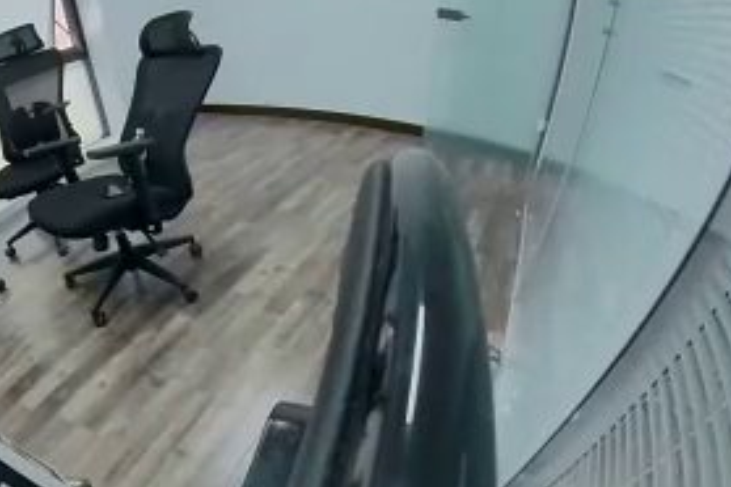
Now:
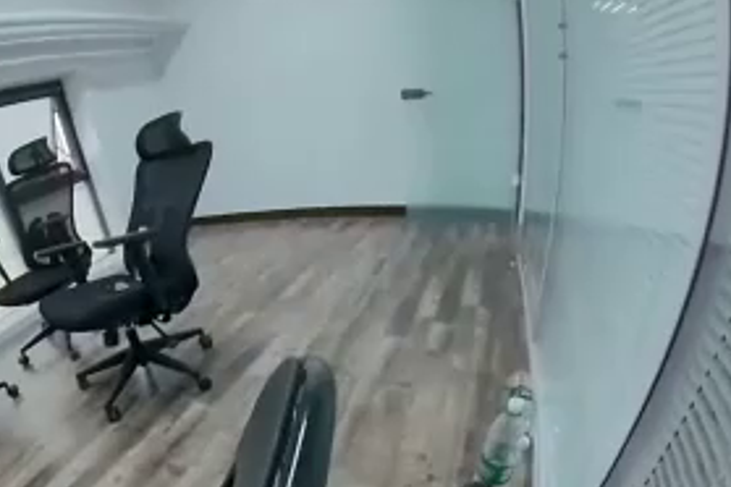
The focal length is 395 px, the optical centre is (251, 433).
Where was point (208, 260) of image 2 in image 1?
[207, 156]
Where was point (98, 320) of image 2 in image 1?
[88, 230]
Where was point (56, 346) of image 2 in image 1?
[43, 239]
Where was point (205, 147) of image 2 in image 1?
[214, 52]
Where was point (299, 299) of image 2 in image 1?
[296, 215]
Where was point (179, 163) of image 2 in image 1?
[184, 65]
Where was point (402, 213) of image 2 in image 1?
[418, 134]
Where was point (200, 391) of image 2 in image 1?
[186, 303]
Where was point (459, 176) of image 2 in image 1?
[484, 107]
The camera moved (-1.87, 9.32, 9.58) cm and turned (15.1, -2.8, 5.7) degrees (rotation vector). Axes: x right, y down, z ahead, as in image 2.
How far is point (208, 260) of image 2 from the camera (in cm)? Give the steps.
In image 1: (207, 156)
Lens distortion: too large to triangulate
Depth by eye ≈ 324.8 cm
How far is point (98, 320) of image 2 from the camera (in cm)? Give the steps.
In image 1: (88, 230)
Lens distortion: too large to triangulate
Depth by eye ≈ 136.0 cm
